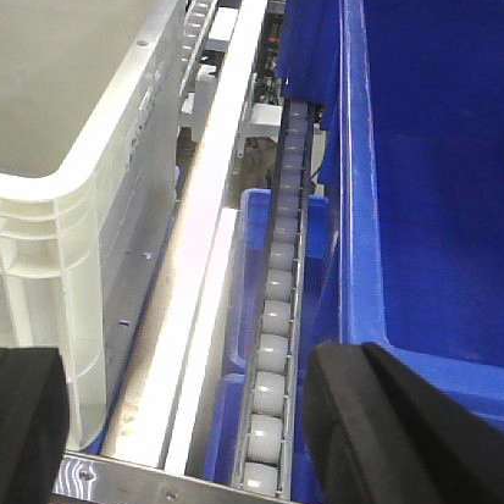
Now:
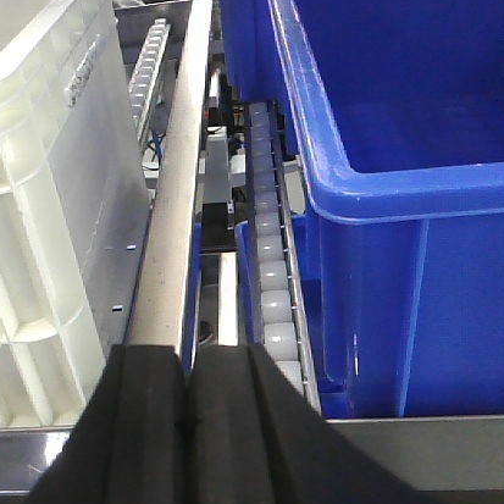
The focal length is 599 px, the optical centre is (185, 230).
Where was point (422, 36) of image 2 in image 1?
[483, 89]
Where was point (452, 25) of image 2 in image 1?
out of view
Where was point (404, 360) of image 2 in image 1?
hidden
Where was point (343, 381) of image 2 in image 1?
hidden
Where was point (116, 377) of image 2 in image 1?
on the gripper
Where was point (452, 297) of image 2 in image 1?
hidden
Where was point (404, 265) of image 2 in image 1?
hidden
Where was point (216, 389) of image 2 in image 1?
on the gripper
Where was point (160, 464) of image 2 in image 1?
on the gripper
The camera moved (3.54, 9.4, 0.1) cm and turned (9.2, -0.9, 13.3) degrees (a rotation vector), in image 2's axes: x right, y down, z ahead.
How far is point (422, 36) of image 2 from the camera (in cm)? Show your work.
Same point in image 1: (483, 89)
Lens distortion: small
Without the rotation = (483, 89) rotated by (-9.2, 0.9, -13.3) degrees = (456, 123)
Shift in y = 123 - 36 = 87 px
Pixels from centre = 123 - 230 = -107 px
Depth = (focal length × move down - pixels from centre × move ahead) / shift = (599 × 9.4 - (-107) × 0.1) / 87 = (5630.6 - (-10.7)) / 87 = 5641.3 / 87 = 64.8 cm
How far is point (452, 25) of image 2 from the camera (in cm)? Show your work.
Same point in image 1: out of view, so can't triangulate
Estimated depth ≈ 63.4 cm
